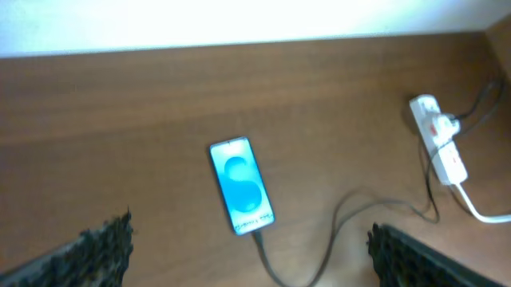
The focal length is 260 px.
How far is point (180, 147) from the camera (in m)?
0.450
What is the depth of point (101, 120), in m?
0.427
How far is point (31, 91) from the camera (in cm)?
41.0
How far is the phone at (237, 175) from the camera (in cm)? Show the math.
Actual size ≈ 16.1 cm
Edges: (226, 140), (256, 229)
Size in pixels = √((256 - 226)² + (229 - 140)²) = 94 px
Distance = focal length · actual size / size in pixels = 260 · 16.1 / 94 = 44.5 cm
